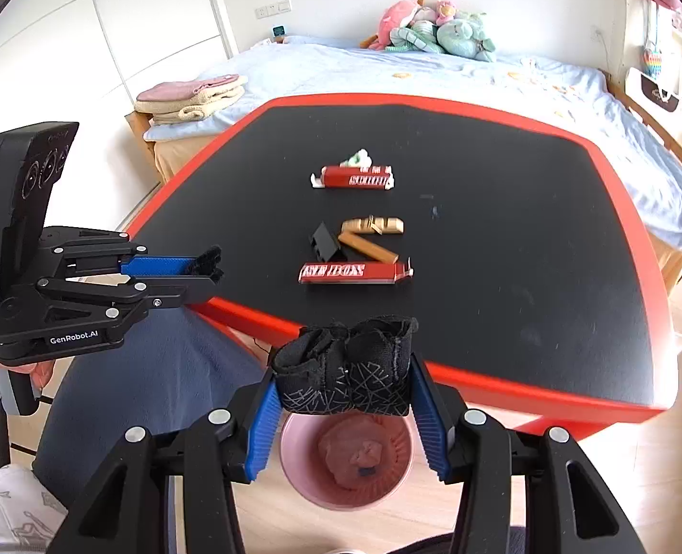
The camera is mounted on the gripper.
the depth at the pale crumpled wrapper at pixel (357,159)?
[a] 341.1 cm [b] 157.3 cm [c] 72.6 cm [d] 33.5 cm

[d]

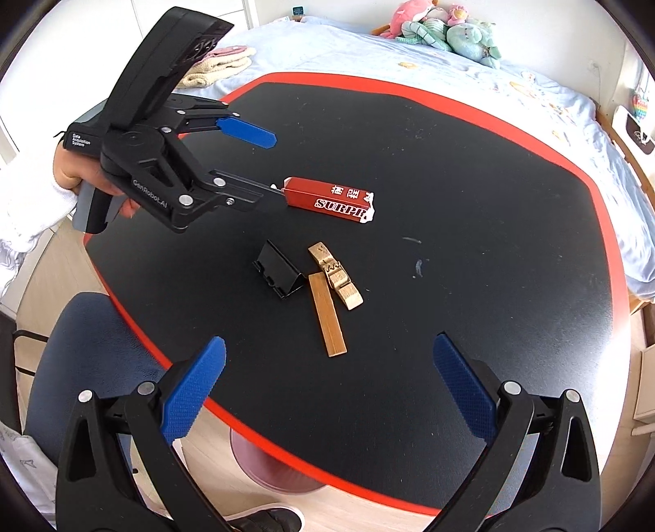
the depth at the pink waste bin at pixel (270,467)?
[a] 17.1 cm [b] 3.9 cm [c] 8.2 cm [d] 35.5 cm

[d]

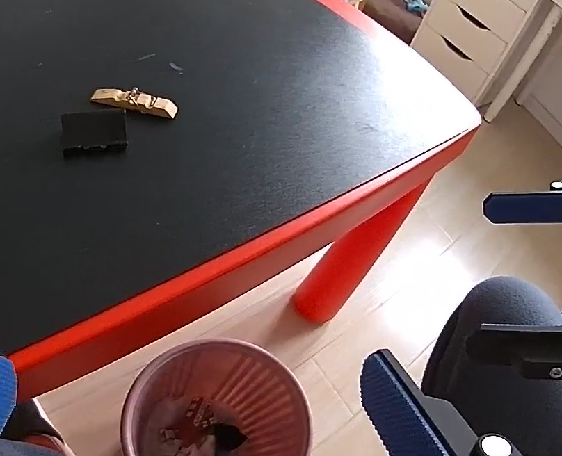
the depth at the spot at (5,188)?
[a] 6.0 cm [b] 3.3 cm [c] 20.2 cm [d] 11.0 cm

[c]

